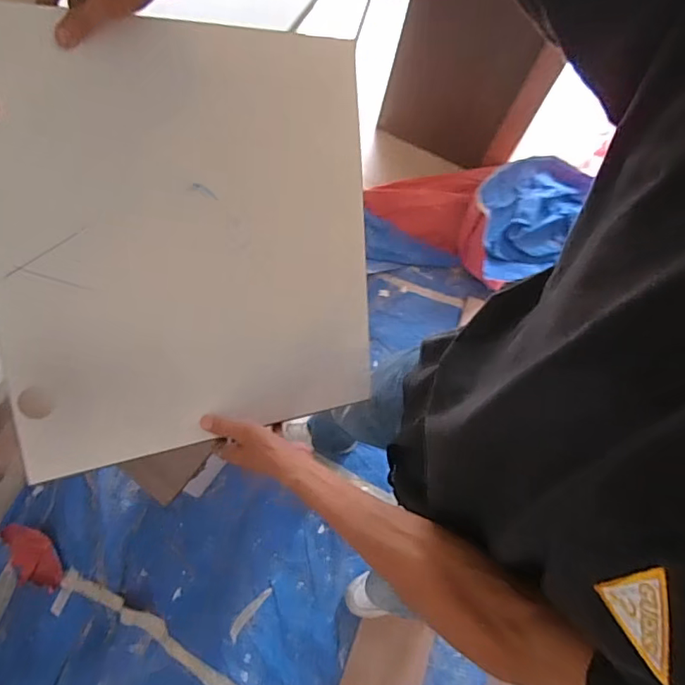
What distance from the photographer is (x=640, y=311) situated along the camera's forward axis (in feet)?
0.703

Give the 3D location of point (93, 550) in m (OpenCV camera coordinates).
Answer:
(-0.640, 0.533, 1.208)

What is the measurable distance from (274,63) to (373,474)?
42.19 inches

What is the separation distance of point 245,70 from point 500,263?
4.271ft

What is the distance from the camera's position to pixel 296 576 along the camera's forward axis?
1.251 metres

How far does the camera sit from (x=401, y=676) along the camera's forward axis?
120.3 cm

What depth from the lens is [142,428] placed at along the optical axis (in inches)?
21.62

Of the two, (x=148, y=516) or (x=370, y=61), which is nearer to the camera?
(x=148, y=516)

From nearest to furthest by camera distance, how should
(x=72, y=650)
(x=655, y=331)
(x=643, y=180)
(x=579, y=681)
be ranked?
(x=655, y=331) → (x=643, y=180) → (x=579, y=681) → (x=72, y=650)

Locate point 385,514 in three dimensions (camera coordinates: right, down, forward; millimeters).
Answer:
(37, 158, 459)

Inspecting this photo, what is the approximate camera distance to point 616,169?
0.884ft

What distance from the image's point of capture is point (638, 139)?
0.245 metres

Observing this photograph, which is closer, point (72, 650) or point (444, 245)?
point (72, 650)

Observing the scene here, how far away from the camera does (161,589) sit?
1.206m

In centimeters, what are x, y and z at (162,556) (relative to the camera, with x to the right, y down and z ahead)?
(-46.8, 55.2, 123.5)

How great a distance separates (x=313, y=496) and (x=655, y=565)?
13.11 inches

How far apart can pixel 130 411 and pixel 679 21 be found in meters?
0.544

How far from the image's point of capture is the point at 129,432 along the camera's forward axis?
54.2 cm

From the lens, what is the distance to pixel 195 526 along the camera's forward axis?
1265 millimetres

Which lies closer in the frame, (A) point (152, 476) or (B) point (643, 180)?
(B) point (643, 180)

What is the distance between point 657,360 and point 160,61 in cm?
52.2

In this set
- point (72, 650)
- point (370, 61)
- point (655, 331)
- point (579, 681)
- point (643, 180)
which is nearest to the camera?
point (655, 331)

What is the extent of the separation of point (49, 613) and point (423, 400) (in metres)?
1.167
